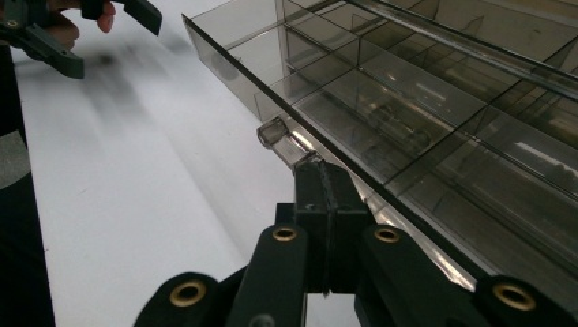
between pixel [402, 233] and pixel [85, 153] which is further from camera
Use a full sentence.

Comparing how far pixel [402, 233] and pixel [85, 153] are from the camera, the farther is pixel [85, 153].

between pixel [108, 199] and pixel [138, 300] which is further from camera
Use a full sentence.

Comparing how far pixel [108, 199] and pixel [138, 300] are from the camera, the farther is pixel [108, 199].

between pixel [359, 233] and pixel [195, 233] which is further from camera
Use a full sentence.

Comparing how far pixel [359, 233] and pixel [195, 233] are from the camera, the farther is pixel [195, 233].

Checking: how far is pixel [191, 205] from my camera right now? In centimetres, please. Roughly is fine. Use a full sentence.

The photo places pixel [191, 205] at a depth of 21 cm.

